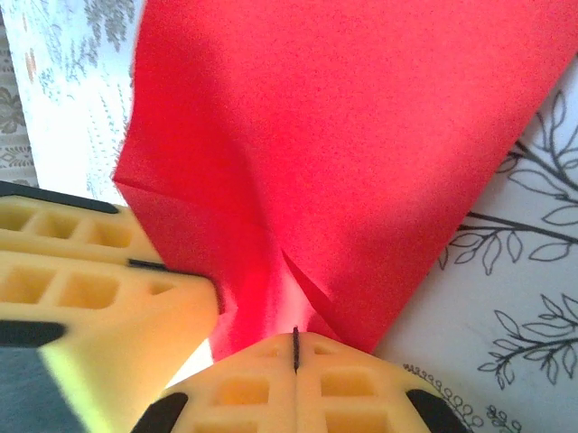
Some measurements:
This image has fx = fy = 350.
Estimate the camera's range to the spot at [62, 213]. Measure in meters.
0.093
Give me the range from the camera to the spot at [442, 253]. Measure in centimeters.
7.0
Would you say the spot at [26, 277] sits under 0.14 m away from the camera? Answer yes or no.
yes
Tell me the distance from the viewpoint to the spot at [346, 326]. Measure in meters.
0.086
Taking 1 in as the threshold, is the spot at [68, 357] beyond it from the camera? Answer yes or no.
yes
